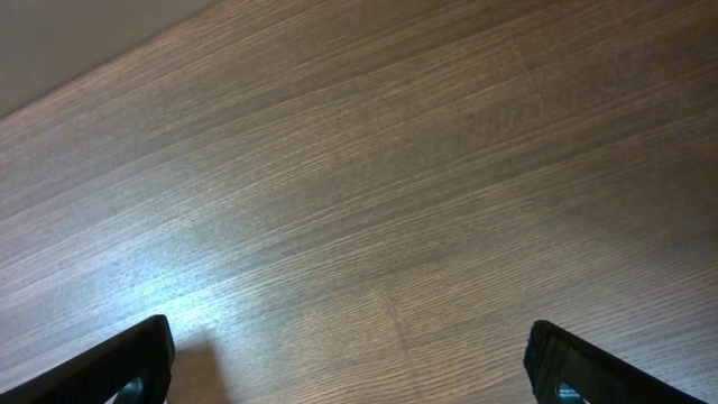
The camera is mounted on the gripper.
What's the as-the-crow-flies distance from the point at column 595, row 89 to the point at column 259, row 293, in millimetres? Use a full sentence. From the point at column 595, row 89 to the point at column 259, row 293 it is 312 millimetres.
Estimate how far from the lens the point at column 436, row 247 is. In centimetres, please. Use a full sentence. The estimated depth of the point at column 436, row 247 from the camera is 28.6 centimetres.
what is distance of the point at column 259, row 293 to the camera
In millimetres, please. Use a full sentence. The point at column 259, row 293 lies at roughly 305 millimetres from the camera.
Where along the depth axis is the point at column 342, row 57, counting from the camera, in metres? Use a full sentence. The point at column 342, row 57 lies at roughly 0.310 metres from the camera.
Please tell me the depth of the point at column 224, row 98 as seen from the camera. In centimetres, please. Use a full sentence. In this image, the depth of the point at column 224, row 98 is roughly 32.3 centimetres.
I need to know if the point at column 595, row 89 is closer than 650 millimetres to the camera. Yes
